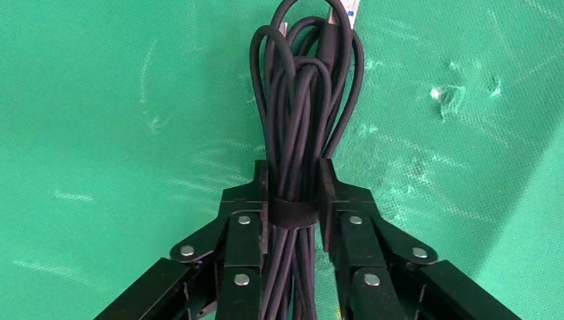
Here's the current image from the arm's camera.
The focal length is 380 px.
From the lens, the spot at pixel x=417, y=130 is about 174 millimeters away.
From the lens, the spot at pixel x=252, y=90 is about 164 millimeters away.
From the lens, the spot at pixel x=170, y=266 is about 100 millimeters away.
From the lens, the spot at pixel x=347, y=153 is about 176 millimeters away.
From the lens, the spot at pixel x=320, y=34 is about 152 millimeters away.
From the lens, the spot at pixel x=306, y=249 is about 162 millimeters away.
